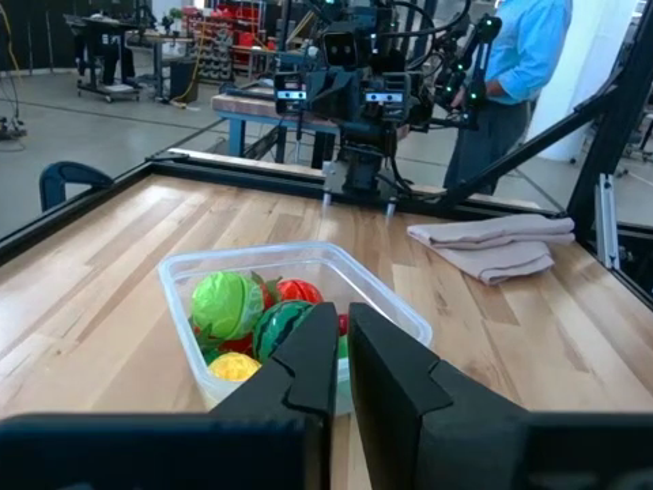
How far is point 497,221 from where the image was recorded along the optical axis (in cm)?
68.4

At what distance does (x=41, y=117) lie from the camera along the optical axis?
4379 millimetres

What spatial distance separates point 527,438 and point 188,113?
5.671m

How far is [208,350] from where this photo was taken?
31.9cm

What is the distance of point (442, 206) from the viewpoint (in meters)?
0.753

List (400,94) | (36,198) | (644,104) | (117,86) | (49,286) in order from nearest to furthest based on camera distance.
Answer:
(49,286)
(400,94)
(644,104)
(36,198)
(117,86)

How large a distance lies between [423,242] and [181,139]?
4116mm

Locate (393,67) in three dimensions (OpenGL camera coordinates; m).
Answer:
(0.088, 0.234, -0.586)

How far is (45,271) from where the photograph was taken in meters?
0.439

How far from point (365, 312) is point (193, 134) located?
4.462 m

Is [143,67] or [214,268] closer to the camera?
[214,268]

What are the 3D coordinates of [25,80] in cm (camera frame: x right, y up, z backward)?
(-363.7, 197.8, -514.1)

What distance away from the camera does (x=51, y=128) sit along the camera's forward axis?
4130 millimetres

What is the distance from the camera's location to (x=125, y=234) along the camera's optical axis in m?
0.539

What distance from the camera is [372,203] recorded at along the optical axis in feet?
2.434

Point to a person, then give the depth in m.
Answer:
(510, 82), 1.604 m

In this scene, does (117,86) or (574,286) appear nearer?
(574,286)

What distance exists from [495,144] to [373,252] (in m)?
1.356
